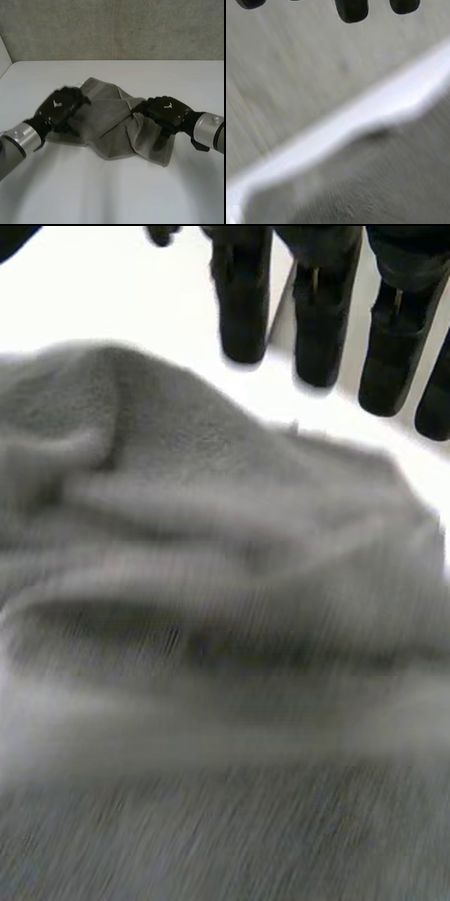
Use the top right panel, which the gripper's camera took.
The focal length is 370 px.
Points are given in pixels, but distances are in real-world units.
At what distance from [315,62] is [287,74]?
62 millimetres

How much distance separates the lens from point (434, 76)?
635mm

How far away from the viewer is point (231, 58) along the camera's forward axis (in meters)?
0.65

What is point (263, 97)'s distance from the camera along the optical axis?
67.3cm

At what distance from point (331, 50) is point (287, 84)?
0.379ft

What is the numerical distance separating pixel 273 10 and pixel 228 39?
9.7 centimetres

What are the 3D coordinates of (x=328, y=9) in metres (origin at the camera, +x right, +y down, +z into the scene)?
(-0.016, -0.205, 0.742)

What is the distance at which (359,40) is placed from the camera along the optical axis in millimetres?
774

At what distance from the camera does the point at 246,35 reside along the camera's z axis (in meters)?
0.66

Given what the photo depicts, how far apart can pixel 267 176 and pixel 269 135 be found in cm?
13.0

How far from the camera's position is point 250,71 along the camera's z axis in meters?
0.66

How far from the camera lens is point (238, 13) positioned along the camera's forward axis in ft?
2.16

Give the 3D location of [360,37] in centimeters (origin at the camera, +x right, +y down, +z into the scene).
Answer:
(4.7, -15.5, 77.6)

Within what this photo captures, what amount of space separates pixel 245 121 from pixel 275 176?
15.5cm

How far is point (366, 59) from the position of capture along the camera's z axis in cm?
78.2

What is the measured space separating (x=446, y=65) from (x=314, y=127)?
0.27m

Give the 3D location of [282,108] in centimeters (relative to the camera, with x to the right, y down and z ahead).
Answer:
(-9.7, -0.6, 68.9)

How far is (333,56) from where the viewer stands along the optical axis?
29.29 inches
